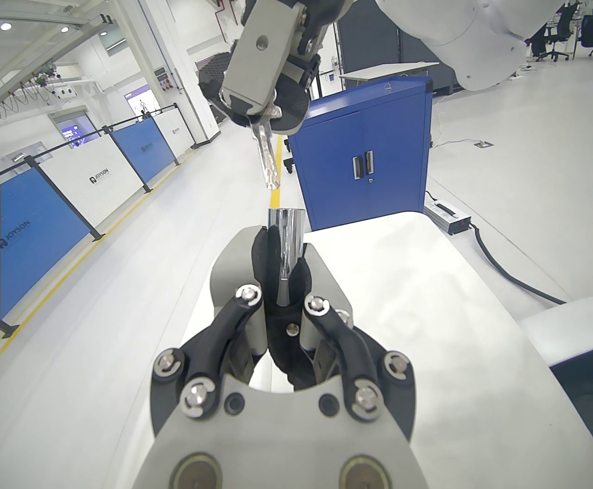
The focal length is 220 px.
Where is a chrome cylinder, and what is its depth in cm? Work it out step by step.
Pixel: (287, 222)
Endpoints: (283, 306), (287, 208)
Size in pixels = sqrt((287 - 283)**2 + (306 - 208)**2) = 98 px
Physical size ~ 4.8 cm
Distance = focal length * physical size / size in pixels = 220 * 4.8 / 98 = 10.8 cm
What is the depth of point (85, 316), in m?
1.666
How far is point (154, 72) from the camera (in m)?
4.384
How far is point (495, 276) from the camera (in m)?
0.976
